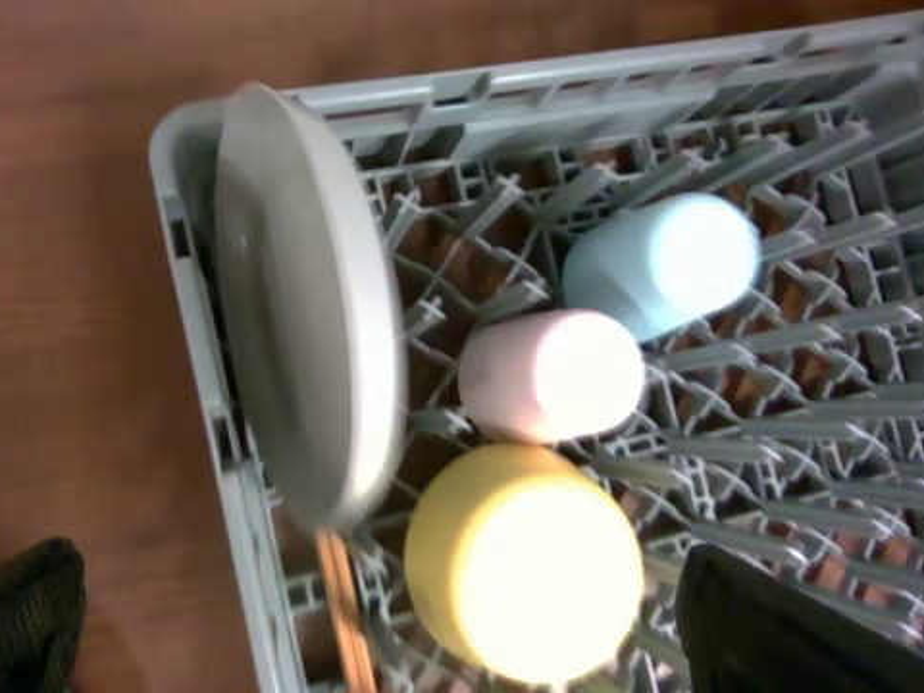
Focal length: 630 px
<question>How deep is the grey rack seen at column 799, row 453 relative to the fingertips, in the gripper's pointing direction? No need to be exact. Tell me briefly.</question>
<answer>I'd say 10 in.</answer>
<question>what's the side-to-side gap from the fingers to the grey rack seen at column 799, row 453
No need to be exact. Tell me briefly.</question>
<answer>About 11 in to the right.</answer>
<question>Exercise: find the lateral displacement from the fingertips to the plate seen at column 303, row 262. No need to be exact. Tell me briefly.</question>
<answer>Close to 1 in to the left.</answer>
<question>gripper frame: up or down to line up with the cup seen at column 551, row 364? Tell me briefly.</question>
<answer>The gripper should go down.</answer>
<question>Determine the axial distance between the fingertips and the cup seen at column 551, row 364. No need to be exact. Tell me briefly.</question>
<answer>Roughly 7 in ahead of the tips.</answer>
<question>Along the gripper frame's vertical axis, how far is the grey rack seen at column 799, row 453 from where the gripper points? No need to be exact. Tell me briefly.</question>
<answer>The gripper should go 6 in down.</answer>
